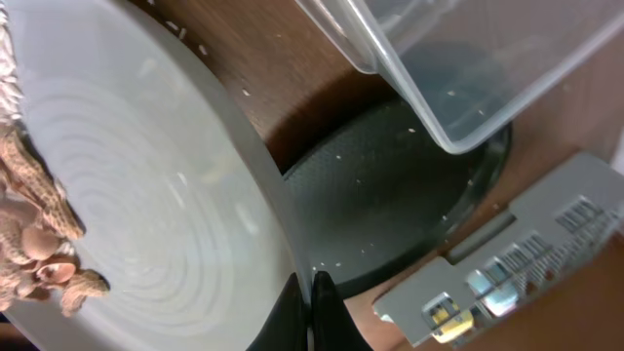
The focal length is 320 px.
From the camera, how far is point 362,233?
40.8cm

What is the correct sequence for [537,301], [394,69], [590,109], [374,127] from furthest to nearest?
1. [537,301]
2. [590,109]
3. [374,127]
4. [394,69]

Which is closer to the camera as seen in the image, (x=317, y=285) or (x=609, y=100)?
(x=317, y=285)

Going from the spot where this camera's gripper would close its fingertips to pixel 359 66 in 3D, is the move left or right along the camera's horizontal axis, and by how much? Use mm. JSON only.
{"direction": "right", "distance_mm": 35}

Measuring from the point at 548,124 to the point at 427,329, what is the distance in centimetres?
39.9

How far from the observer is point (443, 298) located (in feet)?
1.918

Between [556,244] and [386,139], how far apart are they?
43.6 cm

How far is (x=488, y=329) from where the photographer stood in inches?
36.61

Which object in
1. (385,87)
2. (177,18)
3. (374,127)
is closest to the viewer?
(177,18)

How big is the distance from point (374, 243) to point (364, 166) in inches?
6.61

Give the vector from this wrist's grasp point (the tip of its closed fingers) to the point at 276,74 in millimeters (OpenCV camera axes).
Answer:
(-24, -102, 118)

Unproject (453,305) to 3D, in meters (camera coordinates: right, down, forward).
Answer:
(0.256, 0.236, 0.574)

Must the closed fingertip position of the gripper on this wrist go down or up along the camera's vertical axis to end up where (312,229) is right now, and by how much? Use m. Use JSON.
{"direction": "down", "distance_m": 0.026}

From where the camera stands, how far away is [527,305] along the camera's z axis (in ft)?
3.103

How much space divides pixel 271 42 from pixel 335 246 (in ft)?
0.889

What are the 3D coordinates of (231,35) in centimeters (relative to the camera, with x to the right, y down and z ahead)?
(-4.8, -8.3, 18.5)

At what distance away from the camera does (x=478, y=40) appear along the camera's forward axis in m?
0.271

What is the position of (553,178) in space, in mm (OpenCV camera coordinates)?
(429, 5, 561)

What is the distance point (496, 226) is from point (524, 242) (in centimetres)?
5.0

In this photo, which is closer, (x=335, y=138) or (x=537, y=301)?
(x=335, y=138)

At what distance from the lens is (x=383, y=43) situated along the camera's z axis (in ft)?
0.352

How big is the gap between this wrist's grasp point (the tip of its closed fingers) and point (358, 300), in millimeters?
531

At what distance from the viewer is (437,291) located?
594 mm

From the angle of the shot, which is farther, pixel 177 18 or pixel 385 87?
pixel 385 87

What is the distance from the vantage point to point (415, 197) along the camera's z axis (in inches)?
15.94

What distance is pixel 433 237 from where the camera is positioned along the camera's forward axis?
20.23 inches

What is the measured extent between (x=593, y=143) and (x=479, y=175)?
308mm
